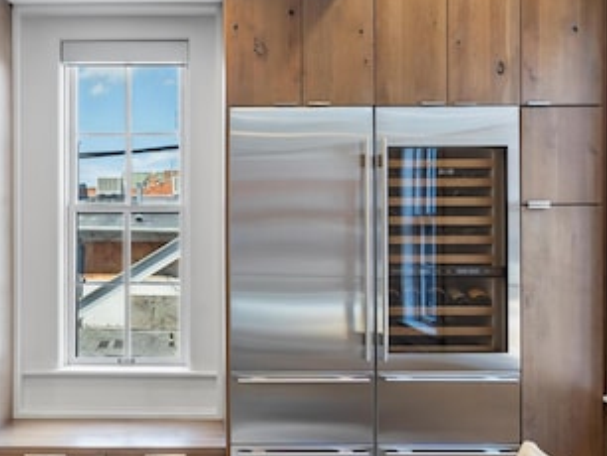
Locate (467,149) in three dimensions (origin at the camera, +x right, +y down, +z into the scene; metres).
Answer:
(0.72, -0.35, 3.34)

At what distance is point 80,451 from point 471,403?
1.81 metres

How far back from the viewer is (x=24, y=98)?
3.72 meters

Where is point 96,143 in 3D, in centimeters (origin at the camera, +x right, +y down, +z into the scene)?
(-118, -48, 387)

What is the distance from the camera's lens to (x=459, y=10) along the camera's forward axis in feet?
10.9

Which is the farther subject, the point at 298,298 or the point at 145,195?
the point at 145,195

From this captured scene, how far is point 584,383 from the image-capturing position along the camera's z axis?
3.42 m

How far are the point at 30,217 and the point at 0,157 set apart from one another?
0.41 meters

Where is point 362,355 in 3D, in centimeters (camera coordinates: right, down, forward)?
(25, 58, 325)

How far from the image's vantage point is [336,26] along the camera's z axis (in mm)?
3256

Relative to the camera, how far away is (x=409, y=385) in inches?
129

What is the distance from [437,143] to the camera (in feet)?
10.9

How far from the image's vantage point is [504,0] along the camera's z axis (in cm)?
337

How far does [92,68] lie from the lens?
3.86 metres

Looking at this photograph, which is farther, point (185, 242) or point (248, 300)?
point (185, 242)

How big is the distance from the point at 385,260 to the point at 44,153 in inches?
76.1

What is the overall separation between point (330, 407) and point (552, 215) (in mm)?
1330

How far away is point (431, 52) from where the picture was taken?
3315mm

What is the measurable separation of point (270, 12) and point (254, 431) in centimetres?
190

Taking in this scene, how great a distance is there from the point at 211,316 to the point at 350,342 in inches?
37.3
